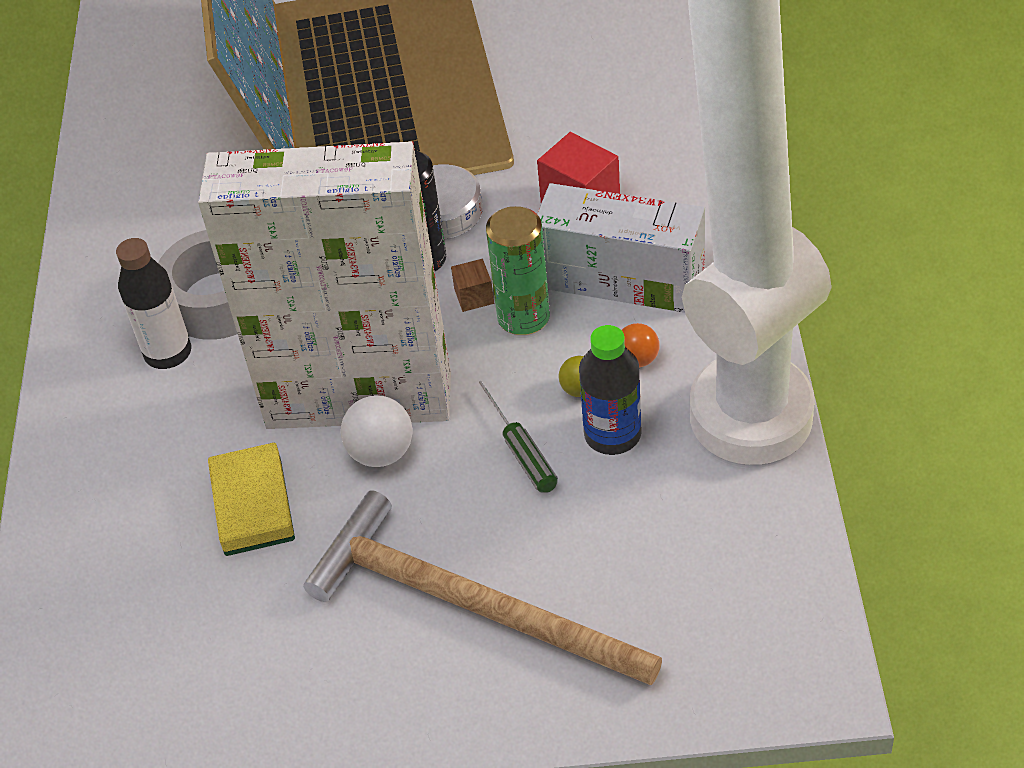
The distance from the camera to the ball at [641, 342] is 5.4 feet.
The ball at [641, 342] and the box at [621, 246] sit about 0.3 feet from each other.
